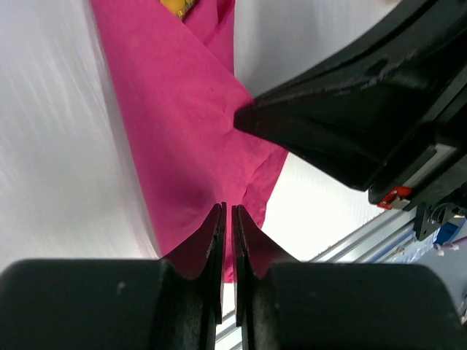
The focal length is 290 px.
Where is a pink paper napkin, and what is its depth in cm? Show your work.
Position in the image: (179, 92)
Endpoints: (126, 127), (247, 92)
Apparent size = sqrt((247 - 126)**2 + (127 - 92)**2) = 126 px
Real size ~ 6.6 cm
Depth = focal length * real size / apparent size = 290 * 6.6 / 126 = 15.2 cm
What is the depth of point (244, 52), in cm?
15.9
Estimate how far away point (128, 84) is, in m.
0.127
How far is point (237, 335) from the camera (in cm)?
25.4
